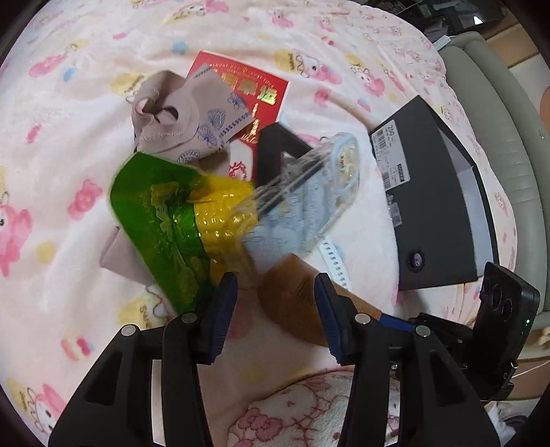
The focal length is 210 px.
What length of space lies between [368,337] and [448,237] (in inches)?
6.89

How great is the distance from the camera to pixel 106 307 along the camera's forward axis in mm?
102

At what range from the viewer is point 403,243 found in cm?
21.5

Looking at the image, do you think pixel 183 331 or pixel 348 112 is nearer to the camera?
pixel 183 331

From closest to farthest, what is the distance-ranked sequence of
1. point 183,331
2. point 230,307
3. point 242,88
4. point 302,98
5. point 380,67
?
point 183,331 → point 230,307 → point 242,88 → point 302,98 → point 380,67

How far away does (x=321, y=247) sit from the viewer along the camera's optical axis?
0.178 meters

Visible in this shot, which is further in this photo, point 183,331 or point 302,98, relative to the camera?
point 302,98

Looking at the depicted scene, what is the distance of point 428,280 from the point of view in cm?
17.9

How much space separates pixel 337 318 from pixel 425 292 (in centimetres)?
26.3

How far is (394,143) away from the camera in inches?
9.16

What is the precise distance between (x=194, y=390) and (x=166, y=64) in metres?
0.248

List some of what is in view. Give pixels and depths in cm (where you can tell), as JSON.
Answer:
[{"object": "comb", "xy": [292, 303], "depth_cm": 12.3}, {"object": "corn packet", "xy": [179, 224]}]

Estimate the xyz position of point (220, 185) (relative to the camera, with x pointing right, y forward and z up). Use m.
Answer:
(-0.029, 0.113, 0.022)

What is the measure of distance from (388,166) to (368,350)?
0.247m

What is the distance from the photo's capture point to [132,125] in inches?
5.24

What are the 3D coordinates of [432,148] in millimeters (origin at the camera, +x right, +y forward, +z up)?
(183, 181, 89)

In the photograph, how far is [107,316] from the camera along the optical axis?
101 millimetres

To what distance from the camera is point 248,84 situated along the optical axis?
0.147 meters
